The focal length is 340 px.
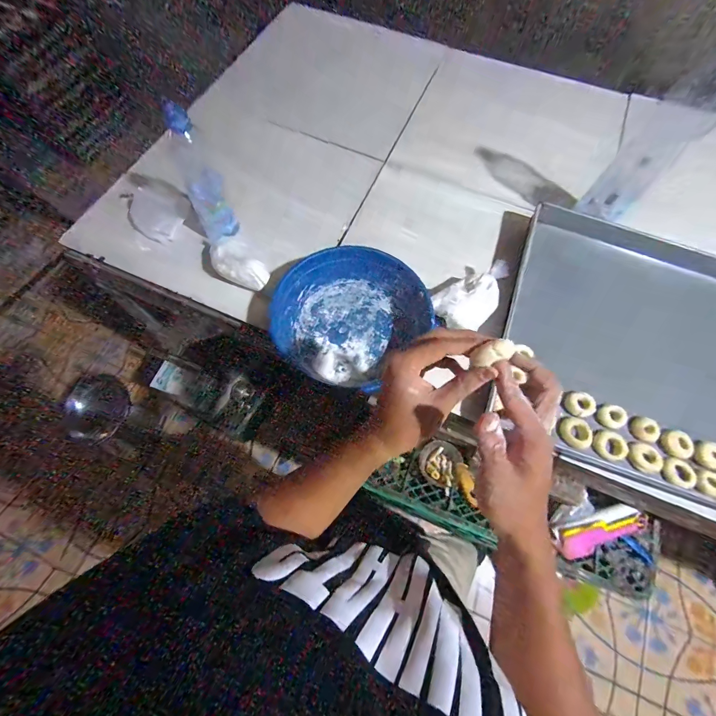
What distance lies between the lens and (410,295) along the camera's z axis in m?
0.637

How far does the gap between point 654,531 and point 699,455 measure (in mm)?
221

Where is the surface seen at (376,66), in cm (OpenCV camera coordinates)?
(3.3, -50.6, 59.0)

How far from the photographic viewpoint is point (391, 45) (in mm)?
569

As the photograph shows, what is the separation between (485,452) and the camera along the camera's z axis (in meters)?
0.268

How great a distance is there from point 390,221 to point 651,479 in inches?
26.40

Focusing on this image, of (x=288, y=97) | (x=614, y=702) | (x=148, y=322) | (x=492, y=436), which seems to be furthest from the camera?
(x=614, y=702)

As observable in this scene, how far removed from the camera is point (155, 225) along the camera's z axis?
0.669 meters

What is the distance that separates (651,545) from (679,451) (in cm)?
25.5

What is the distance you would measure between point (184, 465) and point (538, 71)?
2.742 feet

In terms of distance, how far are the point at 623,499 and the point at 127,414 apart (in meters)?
0.852

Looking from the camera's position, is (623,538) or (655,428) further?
(623,538)

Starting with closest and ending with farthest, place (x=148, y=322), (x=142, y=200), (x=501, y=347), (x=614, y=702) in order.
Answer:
(x=501, y=347) < (x=148, y=322) < (x=142, y=200) < (x=614, y=702)

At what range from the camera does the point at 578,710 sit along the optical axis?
0.293m

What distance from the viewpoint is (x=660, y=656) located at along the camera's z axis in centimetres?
122.8

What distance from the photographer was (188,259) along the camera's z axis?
741 mm

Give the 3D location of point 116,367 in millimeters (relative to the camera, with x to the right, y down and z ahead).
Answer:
(-212, 8, 299)

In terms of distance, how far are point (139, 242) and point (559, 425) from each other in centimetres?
87.3

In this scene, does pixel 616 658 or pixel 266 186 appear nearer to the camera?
pixel 266 186

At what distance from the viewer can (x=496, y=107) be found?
0.667m

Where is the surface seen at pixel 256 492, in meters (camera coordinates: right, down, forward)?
(-0.121, 0.161, 0.407)

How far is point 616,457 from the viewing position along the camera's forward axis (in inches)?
21.83

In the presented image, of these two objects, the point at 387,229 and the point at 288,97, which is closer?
the point at 288,97
